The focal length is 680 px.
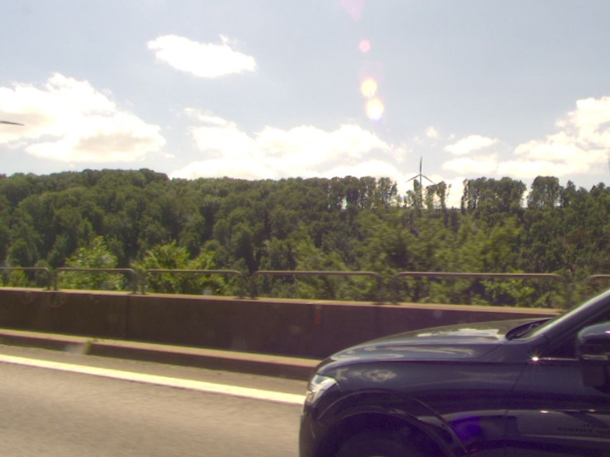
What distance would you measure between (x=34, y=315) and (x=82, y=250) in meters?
11.3

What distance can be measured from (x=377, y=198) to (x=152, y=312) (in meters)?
4.79

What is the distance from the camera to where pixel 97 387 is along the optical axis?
853cm

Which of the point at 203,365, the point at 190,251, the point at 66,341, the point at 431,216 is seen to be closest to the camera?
the point at 203,365

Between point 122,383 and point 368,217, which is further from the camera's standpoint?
point 368,217

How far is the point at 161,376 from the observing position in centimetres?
901

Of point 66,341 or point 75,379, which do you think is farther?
point 66,341

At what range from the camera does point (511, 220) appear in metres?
13.2

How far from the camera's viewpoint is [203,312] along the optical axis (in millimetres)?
10513

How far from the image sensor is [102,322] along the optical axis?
1209 centimetres

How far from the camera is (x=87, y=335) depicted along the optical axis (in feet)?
40.4

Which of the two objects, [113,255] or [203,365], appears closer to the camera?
[203,365]

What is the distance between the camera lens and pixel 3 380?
364 inches

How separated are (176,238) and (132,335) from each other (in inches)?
458

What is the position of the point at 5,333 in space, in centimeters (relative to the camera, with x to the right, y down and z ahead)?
(-516, 179, 1284)

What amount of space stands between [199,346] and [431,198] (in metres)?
5.49

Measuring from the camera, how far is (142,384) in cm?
861

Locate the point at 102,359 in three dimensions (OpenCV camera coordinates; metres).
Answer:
(-2.95, 1.89, 10.63)

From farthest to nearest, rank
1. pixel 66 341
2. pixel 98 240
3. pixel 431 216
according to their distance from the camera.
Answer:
pixel 98 240 > pixel 431 216 > pixel 66 341

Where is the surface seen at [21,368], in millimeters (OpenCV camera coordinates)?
(-3887, 1885, 10181)

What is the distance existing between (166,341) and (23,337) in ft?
9.88

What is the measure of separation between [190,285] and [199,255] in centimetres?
135

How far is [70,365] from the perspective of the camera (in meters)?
10.1
